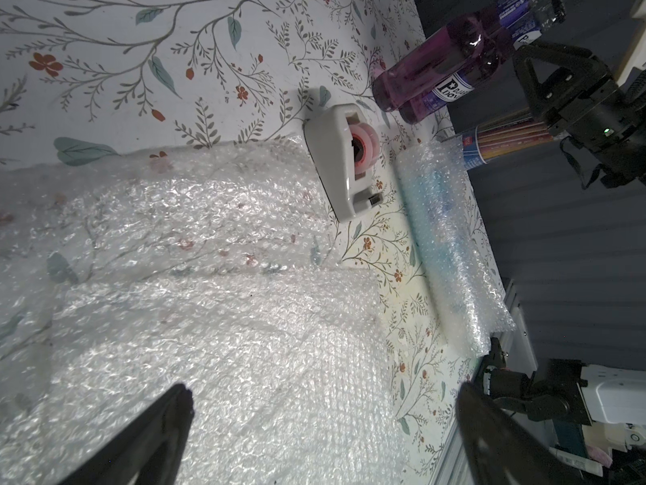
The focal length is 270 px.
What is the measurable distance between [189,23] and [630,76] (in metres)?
0.474

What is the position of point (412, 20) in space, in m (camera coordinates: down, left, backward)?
(-0.411, -0.177, -0.538)

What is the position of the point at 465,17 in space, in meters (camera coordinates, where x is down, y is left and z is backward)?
(-0.239, -0.162, -0.310)

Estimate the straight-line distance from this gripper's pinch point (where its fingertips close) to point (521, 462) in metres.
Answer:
0.057

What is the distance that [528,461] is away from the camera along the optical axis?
63 millimetres

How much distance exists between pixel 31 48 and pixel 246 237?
0.175 m

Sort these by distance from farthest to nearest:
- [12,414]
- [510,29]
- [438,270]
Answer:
[438,270] → [510,29] → [12,414]

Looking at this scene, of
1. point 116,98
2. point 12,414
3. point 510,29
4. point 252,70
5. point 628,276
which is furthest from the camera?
point 628,276

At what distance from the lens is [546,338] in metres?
0.722

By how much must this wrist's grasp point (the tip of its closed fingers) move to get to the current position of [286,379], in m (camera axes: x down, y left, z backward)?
(0.068, 0.034, -0.155)

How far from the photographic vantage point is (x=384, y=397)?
1.087ft

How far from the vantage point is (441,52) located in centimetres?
34.4

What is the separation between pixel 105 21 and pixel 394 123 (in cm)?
37.0

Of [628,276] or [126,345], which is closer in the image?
[126,345]

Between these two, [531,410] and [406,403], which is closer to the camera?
[406,403]

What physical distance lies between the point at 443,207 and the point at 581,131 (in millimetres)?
164

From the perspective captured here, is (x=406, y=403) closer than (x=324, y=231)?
No

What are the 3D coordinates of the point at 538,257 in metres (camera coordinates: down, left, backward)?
(0.033, -0.517, -0.655)

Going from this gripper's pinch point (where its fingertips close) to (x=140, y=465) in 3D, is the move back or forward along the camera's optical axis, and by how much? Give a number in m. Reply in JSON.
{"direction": "back", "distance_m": 0.025}

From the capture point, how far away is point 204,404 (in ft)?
0.670

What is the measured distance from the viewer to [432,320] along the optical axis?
1.434 feet

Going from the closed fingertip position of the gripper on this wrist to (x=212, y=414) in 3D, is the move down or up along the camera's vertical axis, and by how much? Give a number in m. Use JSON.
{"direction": "down", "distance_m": 0.072}

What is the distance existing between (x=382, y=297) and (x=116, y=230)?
295mm

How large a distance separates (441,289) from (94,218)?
41.2cm

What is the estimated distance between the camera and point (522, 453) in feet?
0.214

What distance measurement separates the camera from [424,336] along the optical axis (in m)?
0.416

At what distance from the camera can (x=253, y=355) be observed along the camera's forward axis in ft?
0.767
